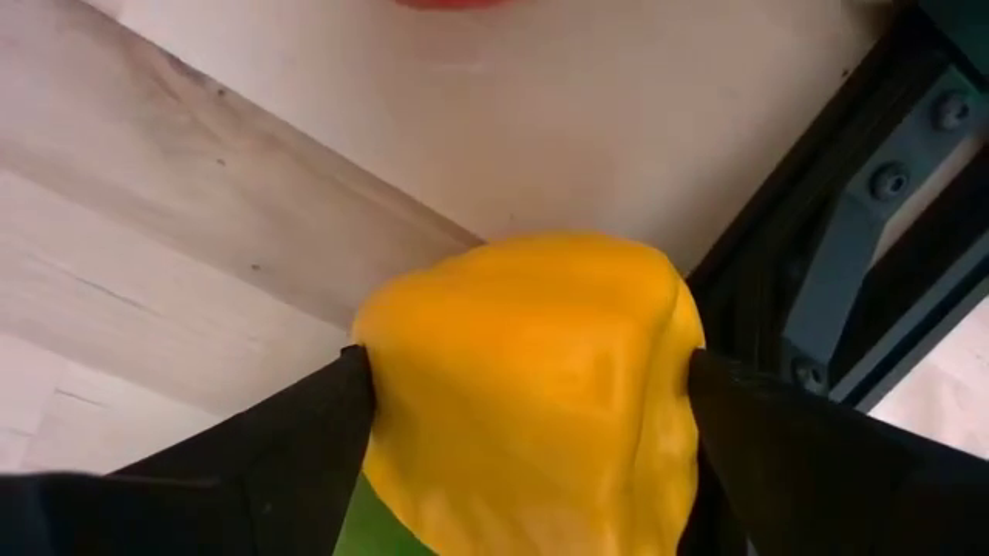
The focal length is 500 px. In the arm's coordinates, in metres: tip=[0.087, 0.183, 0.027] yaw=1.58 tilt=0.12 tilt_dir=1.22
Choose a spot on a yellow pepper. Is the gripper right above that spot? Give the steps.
Yellow pepper: at (530, 340)
Spot straight below the gripper: (542, 366)
Error right in the image ≈ -0.006 m
Error up in the image ≈ 0.014 m
Image right, in the arm's axes = (cos(yaw), sin(yaw)) = (cos(1.58), sin(1.58)) = (-0.009, 1.000)
Image up, in the arm's axes = (-sin(yaw), cos(yaw)) = (-1.000, -0.009)
Move = error right × image right + error up × image up = -0.006 × (-0.009, 1.000) + 0.014 × (-1.000, -0.009) = (-0.014, -0.006) m
Goal = tip + move = (0.087, 0.183) + (-0.014, -0.006) = (0.073, 0.177) m
Length of the move = √((-0.014)² + (-0.006)²) = 0.015 m
Lined up (within 0.02 m)? 0.015 < 0.02, so yes
